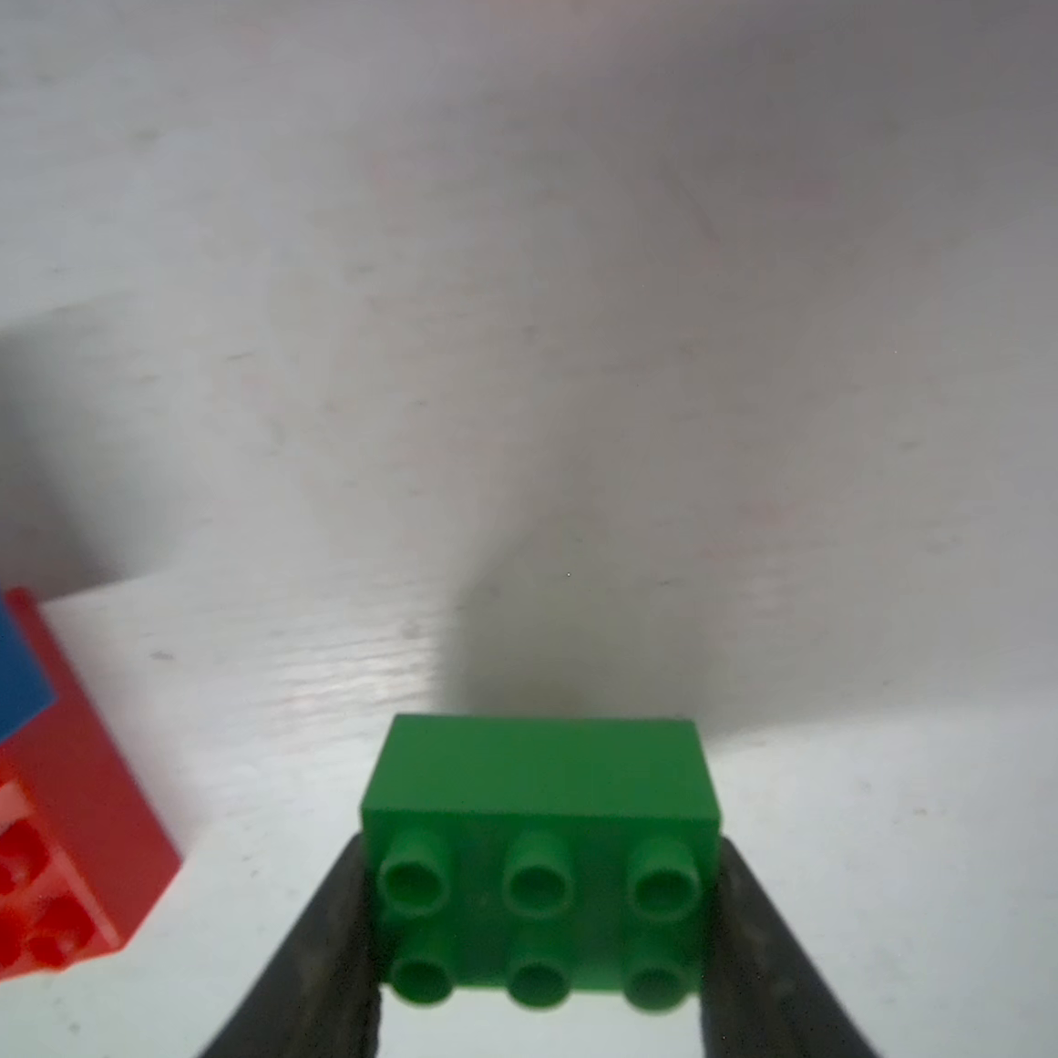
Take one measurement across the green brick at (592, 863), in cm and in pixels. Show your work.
True size ≈ 4.3 cm
Edge pixels: (368, 858), (716, 866)
Size in pixels = √((716 - 368)² + (866 - 858)²) = 348 px
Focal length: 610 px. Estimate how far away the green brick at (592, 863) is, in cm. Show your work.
Depth = focal length × true size / size in pixels = 610 × 4.3 / 348 = 7.5 cm
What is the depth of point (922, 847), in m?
0.121
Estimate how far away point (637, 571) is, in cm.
10.6
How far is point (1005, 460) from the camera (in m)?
0.098
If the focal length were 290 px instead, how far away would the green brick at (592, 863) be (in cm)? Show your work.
Depth = focal length × true size / size in pixels = 290 × 4.3 / 348 = 3.6 cm
